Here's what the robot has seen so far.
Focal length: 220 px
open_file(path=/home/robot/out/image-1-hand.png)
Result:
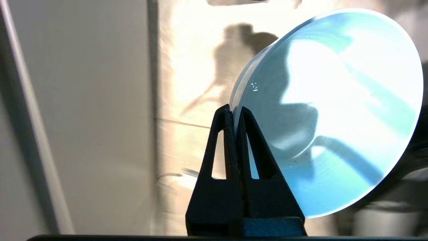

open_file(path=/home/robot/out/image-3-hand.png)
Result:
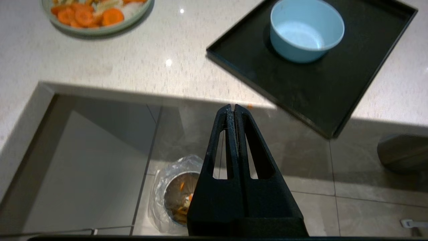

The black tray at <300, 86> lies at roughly 0.354 meters from the camera.
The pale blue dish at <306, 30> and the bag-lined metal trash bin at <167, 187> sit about 0.665 meters from each other.
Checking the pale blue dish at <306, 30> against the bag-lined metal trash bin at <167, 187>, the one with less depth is the pale blue dish.
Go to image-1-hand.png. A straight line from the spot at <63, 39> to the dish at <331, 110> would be 0.347 meters long.
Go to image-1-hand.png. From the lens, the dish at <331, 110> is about 0.189 meters away.
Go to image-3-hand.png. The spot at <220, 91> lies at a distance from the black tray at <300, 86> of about 0.130 meters.
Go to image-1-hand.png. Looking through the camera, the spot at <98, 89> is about 0.383 meters away.
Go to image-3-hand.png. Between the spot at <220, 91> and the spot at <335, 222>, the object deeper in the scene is the spot at <335, 222>.
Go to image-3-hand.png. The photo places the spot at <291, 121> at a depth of 0.343 meters.
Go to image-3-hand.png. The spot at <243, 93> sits 0.355 meters from the camera.
